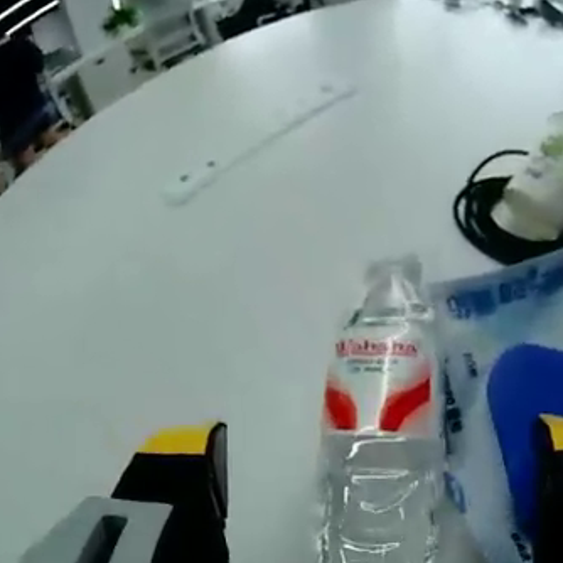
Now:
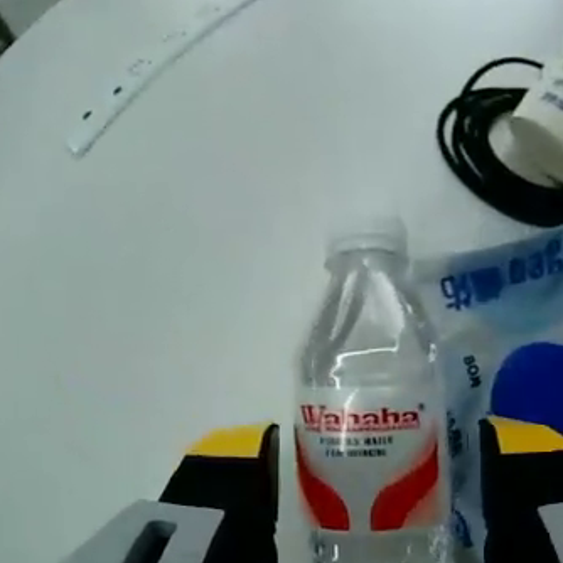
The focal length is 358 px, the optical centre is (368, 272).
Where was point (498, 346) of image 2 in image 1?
[492, 346]
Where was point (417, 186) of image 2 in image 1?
[436, 244]
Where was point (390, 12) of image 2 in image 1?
[424, 124]
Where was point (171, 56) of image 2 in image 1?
[255, 145]
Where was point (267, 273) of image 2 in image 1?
[322, 296]
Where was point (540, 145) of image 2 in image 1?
[525, 209]
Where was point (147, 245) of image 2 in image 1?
[231, 272]
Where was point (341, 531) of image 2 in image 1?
[354, 434]
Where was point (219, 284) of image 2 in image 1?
[285, 300]
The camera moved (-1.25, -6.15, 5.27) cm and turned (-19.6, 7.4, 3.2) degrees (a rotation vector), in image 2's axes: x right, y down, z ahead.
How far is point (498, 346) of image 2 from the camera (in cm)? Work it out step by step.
Same point in image 1: (492, 346)
Lens distortion: too large to triangulate
Depth ~ 14.8 cm
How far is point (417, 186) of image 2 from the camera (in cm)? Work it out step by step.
Same point in image 1: (436, 244)
Lens distortion: small
Corrected for the turn = (436, 244) rotated by (19.6, -7.4, -3.2) degrees = (387, 111)
Shift in y = 111 - 186 = -75 px
Pixels from centre = 111 - 272 = -161 px
Depth = (focal length * move down - pixels from centre * move ahead) / shift = (358 * (-6.15) - (-161) * 5.27) / (-75) = (-2201.7 - (-848.47)) / (-75) = -1353.23 / (-75) = 18.0 cm
